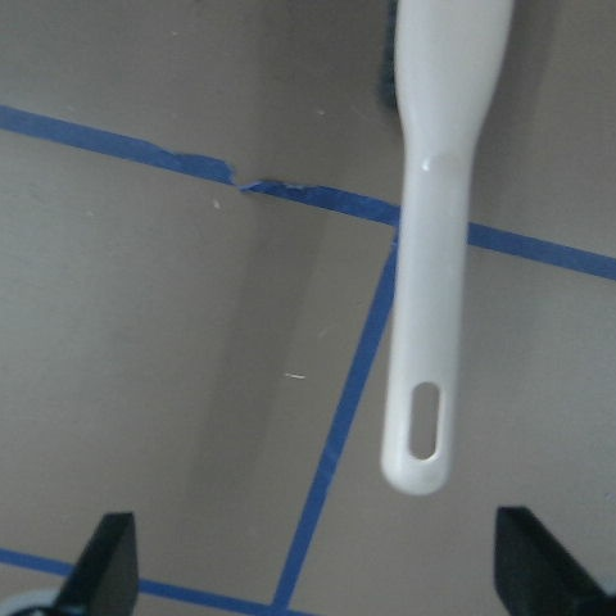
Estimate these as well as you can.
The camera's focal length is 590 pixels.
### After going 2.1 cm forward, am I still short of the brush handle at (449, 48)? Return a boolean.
True

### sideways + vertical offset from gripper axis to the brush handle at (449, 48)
2 in to the right and 6 in up.

